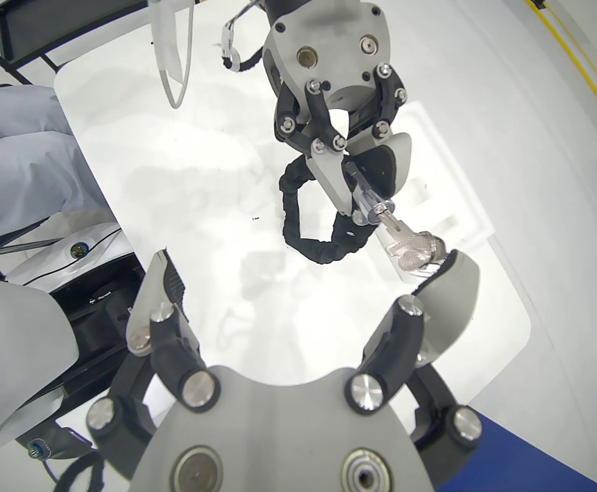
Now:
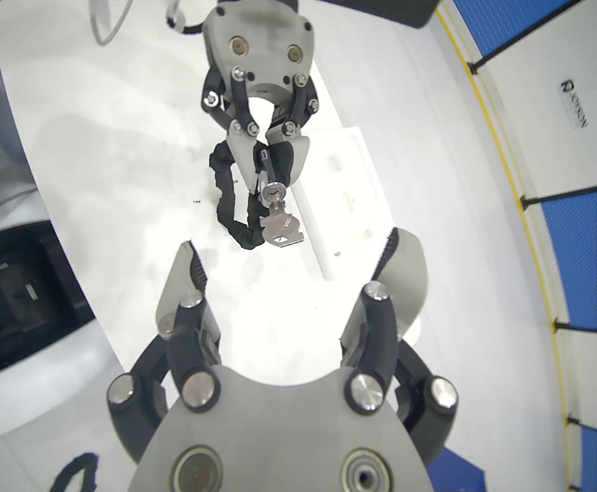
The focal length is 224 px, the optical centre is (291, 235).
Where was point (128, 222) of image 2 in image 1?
[200, 248]
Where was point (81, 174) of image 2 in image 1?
[156, 212]
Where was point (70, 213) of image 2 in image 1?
[152, 248]
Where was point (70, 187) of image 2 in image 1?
[149, 225]
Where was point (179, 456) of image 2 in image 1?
on the gripper
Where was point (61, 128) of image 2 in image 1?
[133, 174]
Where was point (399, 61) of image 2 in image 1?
[449, 15]
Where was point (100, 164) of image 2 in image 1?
[169, 200]
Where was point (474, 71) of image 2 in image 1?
[540, 5]
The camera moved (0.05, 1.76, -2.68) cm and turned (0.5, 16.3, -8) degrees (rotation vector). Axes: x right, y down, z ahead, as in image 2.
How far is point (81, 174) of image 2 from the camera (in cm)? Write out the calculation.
In image 1: (156, 212)
Lens distortion: too large to triangulate
Estimated depth ≈ 33.3 cm
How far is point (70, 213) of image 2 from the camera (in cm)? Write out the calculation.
In image 1: (152, 248)
Lens distortion: too large to triangulate
Estimated depth ≈ 32.2 cm
